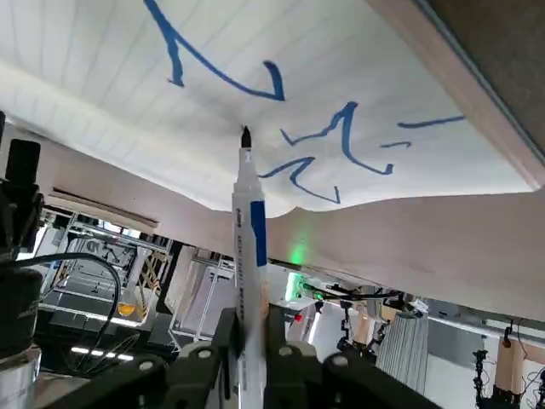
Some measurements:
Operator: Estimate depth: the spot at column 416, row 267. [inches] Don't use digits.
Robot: sixteen inches
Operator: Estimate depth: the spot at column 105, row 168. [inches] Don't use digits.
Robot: fourteen inches
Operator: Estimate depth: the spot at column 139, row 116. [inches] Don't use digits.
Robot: six inches
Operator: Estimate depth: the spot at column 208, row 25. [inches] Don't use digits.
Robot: three inches
